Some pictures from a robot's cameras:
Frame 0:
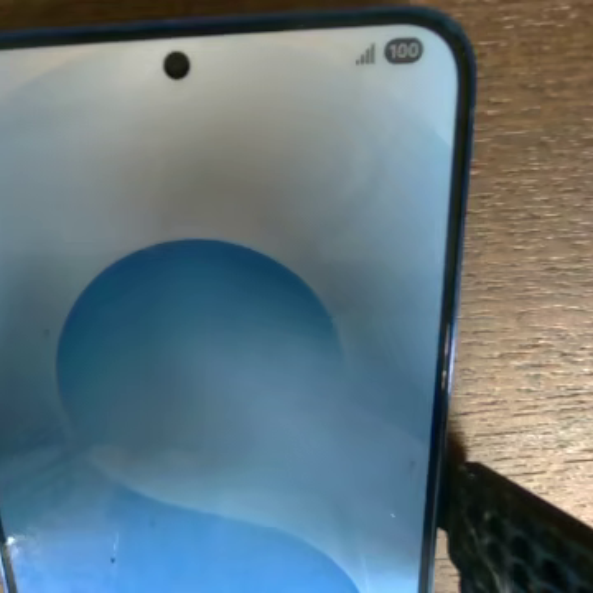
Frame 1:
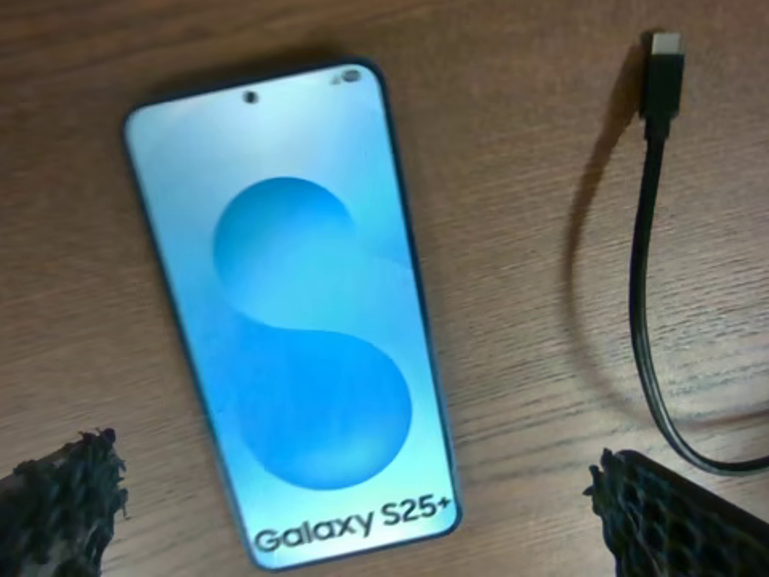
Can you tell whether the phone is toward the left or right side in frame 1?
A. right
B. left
B.
